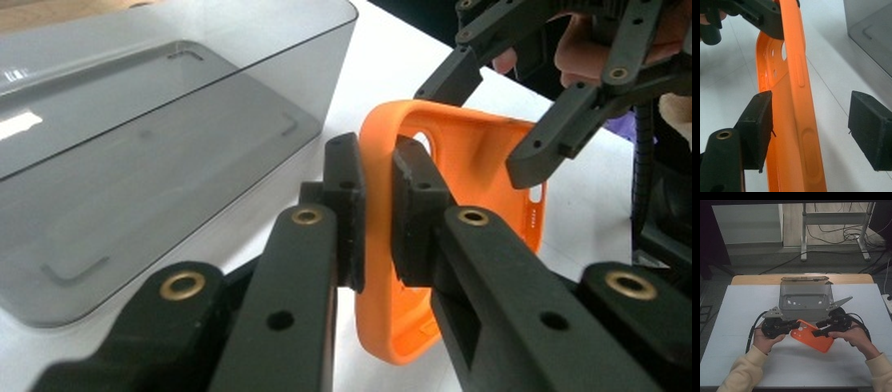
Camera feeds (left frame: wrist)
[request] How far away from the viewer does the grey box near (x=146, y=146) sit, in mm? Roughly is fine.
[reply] around 132 mm
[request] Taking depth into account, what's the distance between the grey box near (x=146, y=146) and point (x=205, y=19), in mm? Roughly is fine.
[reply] around 283 mm
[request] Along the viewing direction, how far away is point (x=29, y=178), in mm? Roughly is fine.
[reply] around 101 mm
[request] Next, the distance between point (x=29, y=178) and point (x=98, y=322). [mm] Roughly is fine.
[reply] around 95 mm
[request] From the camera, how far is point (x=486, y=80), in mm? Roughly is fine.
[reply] around 444 mm
